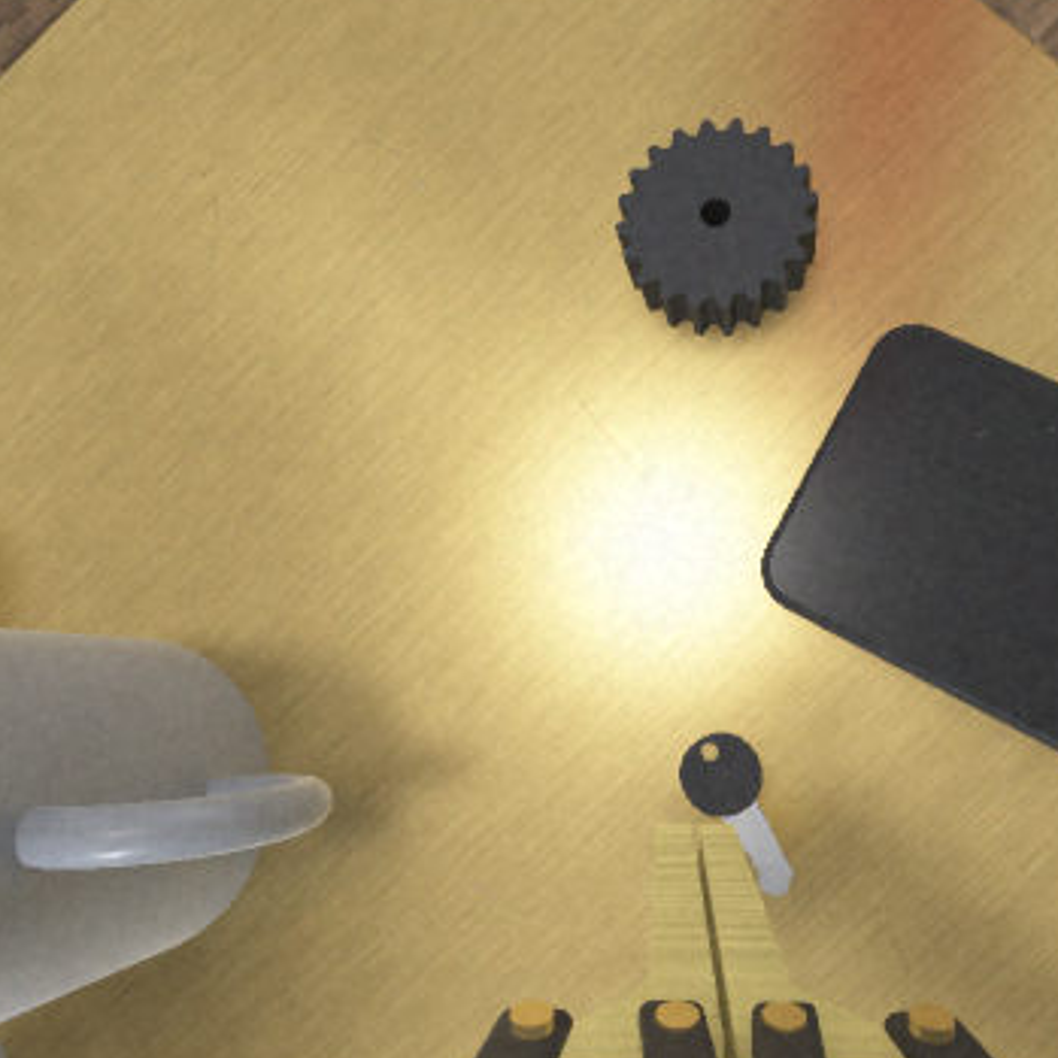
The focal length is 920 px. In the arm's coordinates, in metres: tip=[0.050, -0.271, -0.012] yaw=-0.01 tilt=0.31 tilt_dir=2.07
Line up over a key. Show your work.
Key: pixel (735, 801)
Where the gripper would land: (717, 815)
Offset right in the image ≈ 0.004 m
Offset up in the image ≈ 0.003 m
Image right, in the arm's axes = (cos(yaw), sin(yaw)) = (cos(-0.01), sin(-0.01)) = (1.000, -0.010)
Image up, in the arm's axes = (-sin(yaw), cos(yaw)) = (0.010, 1.000)
Move = offset right × image right + offset up × image up = 0.004 × (1.000, -0.010) + 0.003 × (0.010, 1.000) = (0.004, 0.003) m
Goal = tip + move = (0.050, -0.271) + (0.004, 0.003) = (0.054, -0.268) m
Distance to move = √(0.004² + 0.003²) = 0.005 m
Already lined up (within 0.02 m)? 0.005 < 0.02, so yes
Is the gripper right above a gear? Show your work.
Gear: pixel (732, 253)
Where the gripper would land: (717, 815)
Offset right in the image ≈ 0.006 m
Offset up in the image ≈ 0.127 m
Image right, in the arm's axes = (cos(yaw), sin(yaw)) = (cos(-0.01), sin(-0.01)) = (1.000, -0.010)
Image up, in the arm's axes = (-sin(yaw), cos(yaw)) = (0.010, 1.000)
Move = offset right × image right + offset up × image up = 0.006 × (1.000, -0.010) + 0.127 × (0.010, 1.000) = (0.007, 0.127) m
Goal = tip + move = (0.050, -0.271) + (0.007, 0.127) = (0.057, -0.144) m
Distance to move = √(0.007² + 0.127²) = 0.127 m
Lined up (within 0.02 m)? 0.127 ≥ 0.02, so no
